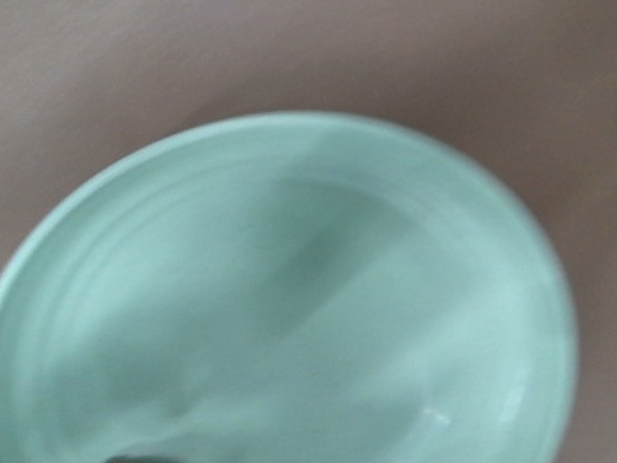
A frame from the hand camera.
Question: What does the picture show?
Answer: A blurry close-up of a round, pale green dish on a plain brownish surface.

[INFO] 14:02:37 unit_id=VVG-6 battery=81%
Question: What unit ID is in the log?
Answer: VVG-6

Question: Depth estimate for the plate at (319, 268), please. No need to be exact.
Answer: 192 millimeters

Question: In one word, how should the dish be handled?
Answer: Carefully

